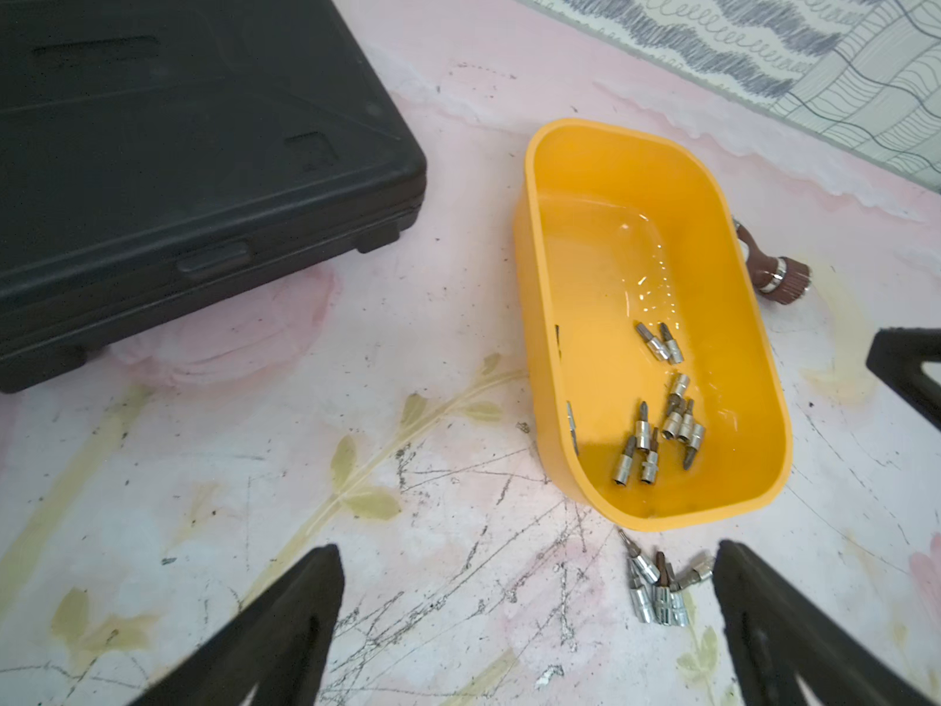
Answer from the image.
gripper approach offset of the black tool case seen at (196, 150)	0.13 meters.
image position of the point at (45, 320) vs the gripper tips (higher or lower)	Higher.
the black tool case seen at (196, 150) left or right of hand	Left.
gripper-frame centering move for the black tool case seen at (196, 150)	0.15 meters to the left; 0.08 meters up.
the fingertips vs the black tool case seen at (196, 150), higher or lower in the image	Lower.
